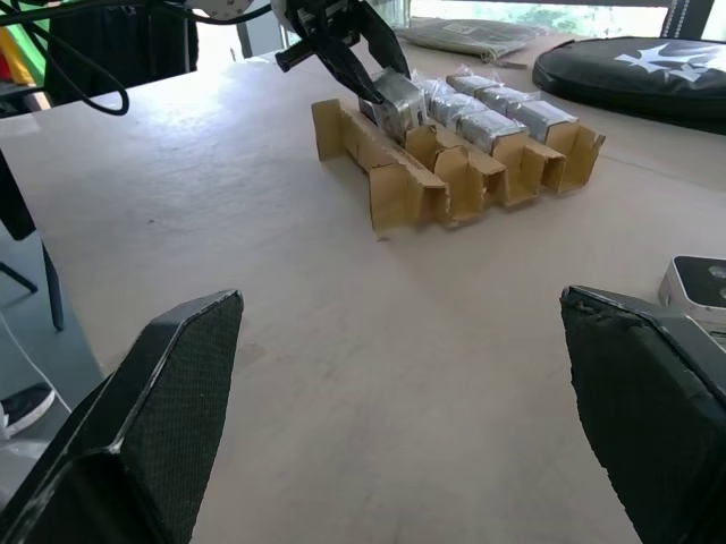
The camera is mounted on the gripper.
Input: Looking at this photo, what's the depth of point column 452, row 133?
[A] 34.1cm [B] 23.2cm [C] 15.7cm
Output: [A]
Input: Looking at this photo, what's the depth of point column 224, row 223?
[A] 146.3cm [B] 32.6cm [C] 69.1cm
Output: [B]
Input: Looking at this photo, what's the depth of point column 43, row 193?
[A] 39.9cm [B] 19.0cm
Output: [A]
